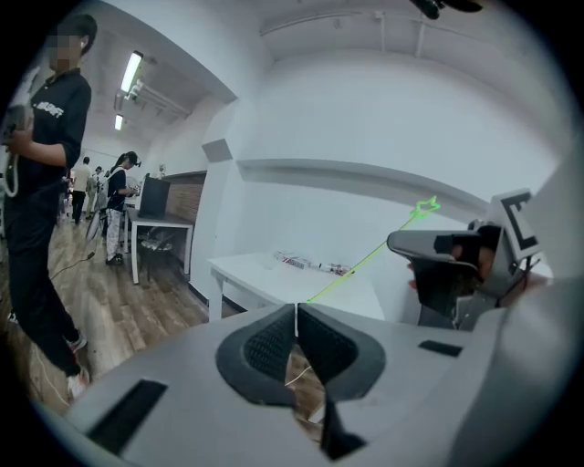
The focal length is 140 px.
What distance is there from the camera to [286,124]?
3.156 feet

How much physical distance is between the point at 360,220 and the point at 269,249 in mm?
759

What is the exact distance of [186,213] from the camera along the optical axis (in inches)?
71.08

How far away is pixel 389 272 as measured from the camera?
0.816 metres

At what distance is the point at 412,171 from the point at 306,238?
0.848 metres

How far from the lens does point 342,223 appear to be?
37.07 inches

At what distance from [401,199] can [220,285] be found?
1251 millimetres

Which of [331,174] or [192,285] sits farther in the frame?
[192,285]

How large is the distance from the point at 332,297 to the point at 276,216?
2.617 feet

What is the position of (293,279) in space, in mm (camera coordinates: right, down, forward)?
(1, 231, 660)

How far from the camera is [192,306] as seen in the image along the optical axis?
1.119 meters

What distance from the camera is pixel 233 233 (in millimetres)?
1341

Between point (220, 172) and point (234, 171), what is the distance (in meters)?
0.163

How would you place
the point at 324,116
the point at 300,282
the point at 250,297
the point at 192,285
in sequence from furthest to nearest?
the point at 192,285 > the point at 250,297 > the point at 324,116 > the point at 300,282

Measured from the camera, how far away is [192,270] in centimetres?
134.3

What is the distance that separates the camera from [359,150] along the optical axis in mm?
754

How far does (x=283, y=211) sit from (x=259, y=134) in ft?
2.430

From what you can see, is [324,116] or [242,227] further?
[242,227]

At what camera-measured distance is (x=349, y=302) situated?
0.525m

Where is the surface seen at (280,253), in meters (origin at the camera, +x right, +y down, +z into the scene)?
(-0.091, 0.146, 0.986)

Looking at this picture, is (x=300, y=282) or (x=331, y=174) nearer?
(x=300, y=282)

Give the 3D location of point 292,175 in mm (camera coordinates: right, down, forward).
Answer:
(-6, -482, 1101)

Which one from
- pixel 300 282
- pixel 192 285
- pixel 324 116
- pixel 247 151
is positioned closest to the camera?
pixel 300 282
